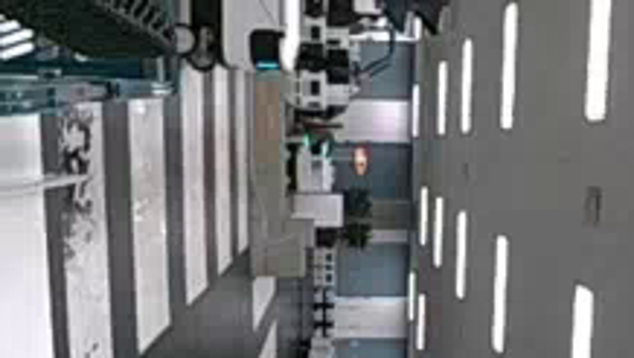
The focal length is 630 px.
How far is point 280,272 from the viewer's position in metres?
6.738

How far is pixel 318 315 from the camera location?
12.233 meters

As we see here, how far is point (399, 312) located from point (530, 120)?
6727 millimetres

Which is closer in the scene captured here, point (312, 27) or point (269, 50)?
point (269, 50)

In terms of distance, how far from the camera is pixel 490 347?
22.459ft

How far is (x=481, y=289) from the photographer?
7.303m

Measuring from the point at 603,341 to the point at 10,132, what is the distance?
3.991 m

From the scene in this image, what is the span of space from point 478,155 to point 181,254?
4811 mm

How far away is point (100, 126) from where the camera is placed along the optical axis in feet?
9.119

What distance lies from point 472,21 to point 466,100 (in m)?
1.021

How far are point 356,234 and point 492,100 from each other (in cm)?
531.7

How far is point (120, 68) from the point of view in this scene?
19.24 inches

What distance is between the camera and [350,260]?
11.967m

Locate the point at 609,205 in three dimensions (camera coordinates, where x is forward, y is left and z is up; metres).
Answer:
(3.806, -1.861, -0.160)

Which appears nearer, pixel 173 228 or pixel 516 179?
pixel 173 228

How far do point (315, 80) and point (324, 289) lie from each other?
4.606 m

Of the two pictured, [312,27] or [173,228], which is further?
[312,27]

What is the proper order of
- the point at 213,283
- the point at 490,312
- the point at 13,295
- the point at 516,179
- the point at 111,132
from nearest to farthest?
the point at 13,295 → the point at 111,132 → the point at 213,283 → the point at 516,179 → the point at 490,312

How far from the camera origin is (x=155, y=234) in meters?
3.520

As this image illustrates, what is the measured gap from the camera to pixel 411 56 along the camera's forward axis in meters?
11.901

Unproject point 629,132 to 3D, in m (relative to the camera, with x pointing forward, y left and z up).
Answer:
(3.568, -1.861, 0.286)

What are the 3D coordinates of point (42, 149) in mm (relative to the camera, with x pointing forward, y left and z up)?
(2279, 909, 91)

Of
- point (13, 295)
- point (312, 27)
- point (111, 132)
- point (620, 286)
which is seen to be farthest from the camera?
point (312, 27)
